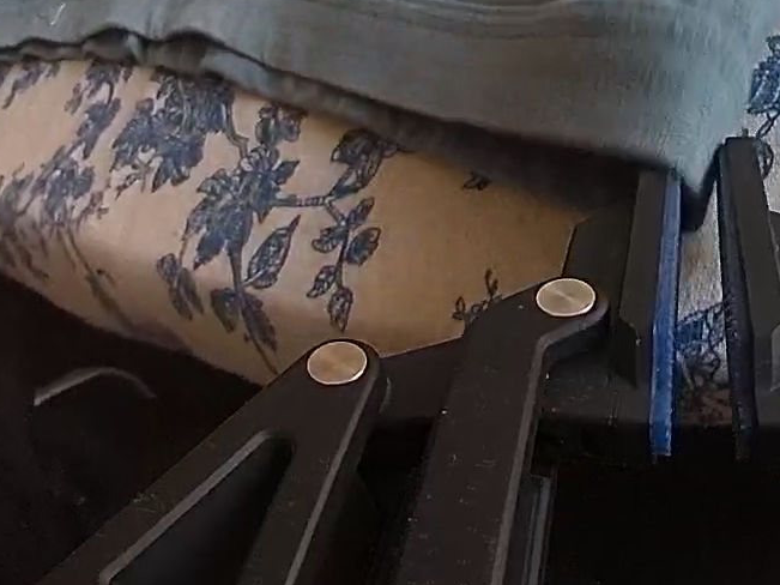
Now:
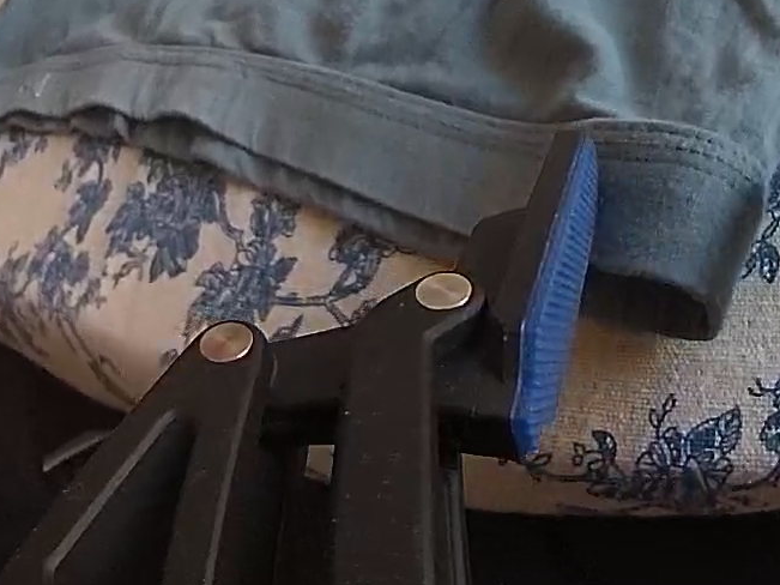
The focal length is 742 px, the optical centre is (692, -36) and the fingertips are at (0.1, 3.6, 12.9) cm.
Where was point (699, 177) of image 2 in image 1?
[690, 58]
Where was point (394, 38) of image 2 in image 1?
out of view
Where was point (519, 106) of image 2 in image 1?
out of view
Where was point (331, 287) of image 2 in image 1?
[331, 187]
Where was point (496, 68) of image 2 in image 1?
out of view
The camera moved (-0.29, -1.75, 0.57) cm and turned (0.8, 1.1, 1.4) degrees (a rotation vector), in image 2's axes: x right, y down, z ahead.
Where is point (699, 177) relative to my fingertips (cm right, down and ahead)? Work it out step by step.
Same point in image 1: (690, 58)
Lens distortion: small
Corrected for the turn = (690, 58) rotated by (-0.8, -1.1, -1.4) degrees = (678, 69)
Parallax in y = 69 - 177 = -108 px
Pixels from centre = 69 - (-36) = 105 px
Depth = (focal length * move down - pixels from centre * move ahead) / parallax = (742 * (-1.75) - 105 * 0.57) / (-108) = (-1298.5 - 59.85) / (-108) = -1358.35 / (-108) = 12.6 cm
Right of the camera = (x - centre x) * depth / focal length = (699 - 692) * 12.6 / 742 = 0.1 cm
Down from the camera = (y - centre y) * depth / focal length = (177 - (-36)) * 12.6 / 742 = 3.6 cm
From the fingertips = (right, down, depth) - fingertips = (0.1, 3.6, 12.6) - (0.1, 3.6, 12.9) = (0.0, 0.0, -0.3) cm
Would the fingertips close on that exact spot? yes
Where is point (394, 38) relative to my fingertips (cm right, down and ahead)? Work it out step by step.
Same point in image 1: out of view, so can't triangulate
Depth by eye ≈ 18.5 cm
Right of the camera ≈ -7.9 cm
Down from the camera ≈ 2.0 cm
From the fingertips = (right, down, depth) - fingertips = (-7.9, 2.0, 18.5) - (0.1, 3.6, 12.9) = (-8.0, -1.6, 5.6) cm
Would the fingertips close on that exact spot? no
